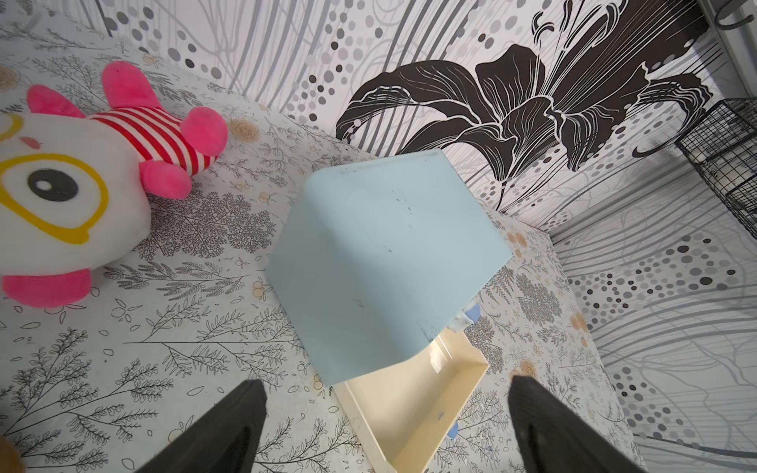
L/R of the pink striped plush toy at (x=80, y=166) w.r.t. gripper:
Left.
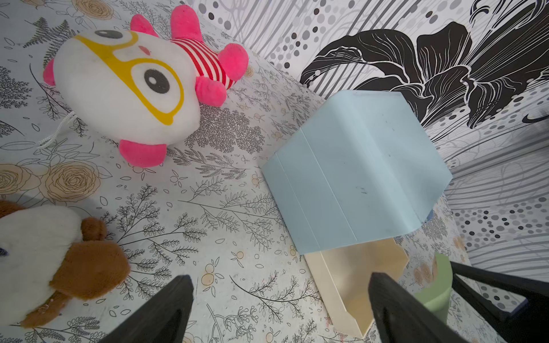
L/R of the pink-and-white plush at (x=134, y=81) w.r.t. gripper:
Left.
